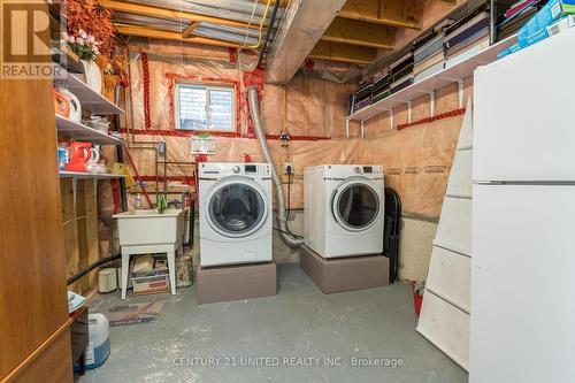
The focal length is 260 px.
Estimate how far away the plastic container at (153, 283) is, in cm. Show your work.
Edges: (132, 286), (169, 283)
Real span: about 36.9 cm
Span in the image = sqrt((169 - 132)^2 + (286 - 283)^2) = 37 px
Depth = focal length * real span / span in the image = 260 * 36.9 / 37 = 259.3 cm
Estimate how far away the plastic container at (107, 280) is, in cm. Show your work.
Edges: (107, 267), (107, 293)
Real span: about 25.3 cm
Span in the image = 293 - 267 = 26 px
Depth = focal length * real span / span in the image = 260 * 25.3 / 26 = 253.0 cm
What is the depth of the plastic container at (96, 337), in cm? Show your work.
Edges: (97, 312), (97, 367)
Real span: about 33.0 cm
Span in the image = 367 - 312 = 55 px
Depth = focal length * real span / span in the image = 260 * 33.0 / 55 = 156.0 cm
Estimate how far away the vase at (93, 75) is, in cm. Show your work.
Edges: (90, 61), (97, 93)
Real span: about 27.2 cm
Span in the image = sqrt((97 - 90)^2 + (93 - 61)^2) = 33 px
Depth = focal length * real span / span in the image = 260 * 27.2 / 33 = 214.3 cm
